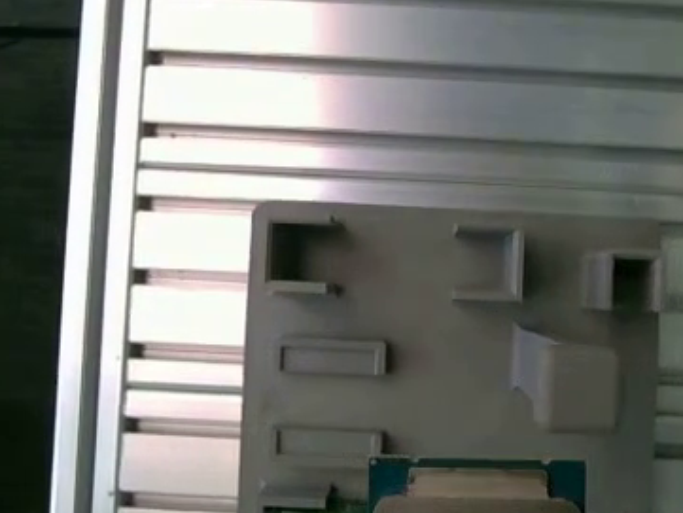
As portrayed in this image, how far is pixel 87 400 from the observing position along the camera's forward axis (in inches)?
16.62

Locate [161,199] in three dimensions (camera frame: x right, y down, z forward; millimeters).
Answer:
(-97, -31, 424)

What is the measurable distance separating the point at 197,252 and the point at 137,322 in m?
0.050

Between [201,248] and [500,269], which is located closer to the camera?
[500,269]

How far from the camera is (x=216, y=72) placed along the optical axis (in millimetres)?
421

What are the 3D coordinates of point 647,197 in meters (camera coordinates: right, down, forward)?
(0.166, -0.032, 0.391)

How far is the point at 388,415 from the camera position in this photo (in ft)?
1.294

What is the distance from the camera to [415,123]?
16.04 inches

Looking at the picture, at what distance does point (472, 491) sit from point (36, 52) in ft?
4.511

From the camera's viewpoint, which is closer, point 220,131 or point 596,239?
point 596,239

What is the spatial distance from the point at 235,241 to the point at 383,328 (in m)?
0.093

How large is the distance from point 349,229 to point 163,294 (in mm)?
107

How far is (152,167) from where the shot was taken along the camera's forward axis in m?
0.424

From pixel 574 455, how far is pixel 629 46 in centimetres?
22.3

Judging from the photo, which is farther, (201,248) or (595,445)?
(201,248)

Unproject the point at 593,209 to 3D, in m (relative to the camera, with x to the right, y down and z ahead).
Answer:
(0.136, -0.026, 0.394)

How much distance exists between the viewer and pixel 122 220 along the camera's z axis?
1.387 feet

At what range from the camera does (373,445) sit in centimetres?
38.5

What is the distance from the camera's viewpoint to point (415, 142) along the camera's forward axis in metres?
0.408

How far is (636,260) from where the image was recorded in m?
0.352

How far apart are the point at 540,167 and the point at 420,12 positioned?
107mm
